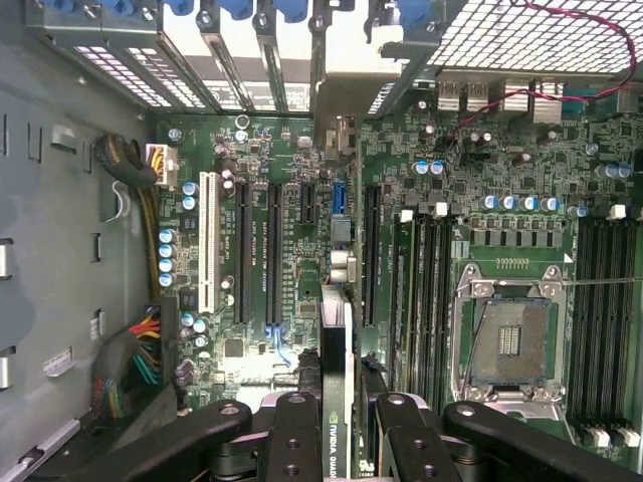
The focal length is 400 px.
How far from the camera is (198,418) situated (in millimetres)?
95

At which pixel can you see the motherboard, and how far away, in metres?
(501, 220), 0.261 metres

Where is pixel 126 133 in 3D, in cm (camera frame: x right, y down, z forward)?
(-10.9, -6.3, 22.0)

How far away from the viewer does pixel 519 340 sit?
264 mm

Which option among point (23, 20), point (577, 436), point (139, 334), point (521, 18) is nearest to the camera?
point (23, 20)

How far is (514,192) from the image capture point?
0.260 meters

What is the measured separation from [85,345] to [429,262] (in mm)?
200

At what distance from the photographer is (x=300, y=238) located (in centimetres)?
25.7

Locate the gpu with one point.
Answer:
[336,340]

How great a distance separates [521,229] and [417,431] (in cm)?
21.3

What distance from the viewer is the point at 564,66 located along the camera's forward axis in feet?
0.697

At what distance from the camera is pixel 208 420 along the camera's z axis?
94 millimetres

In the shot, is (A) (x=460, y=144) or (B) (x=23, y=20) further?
(A) (x=460, y=144)

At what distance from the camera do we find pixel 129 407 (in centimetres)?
19.8

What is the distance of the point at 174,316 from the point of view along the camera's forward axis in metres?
0.248

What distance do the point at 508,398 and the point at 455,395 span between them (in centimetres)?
3.5

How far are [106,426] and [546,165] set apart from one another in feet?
0.966

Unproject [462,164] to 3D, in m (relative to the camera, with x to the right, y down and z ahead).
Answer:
(0.093, -0.053, 0.257)

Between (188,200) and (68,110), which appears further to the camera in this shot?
(188,200)
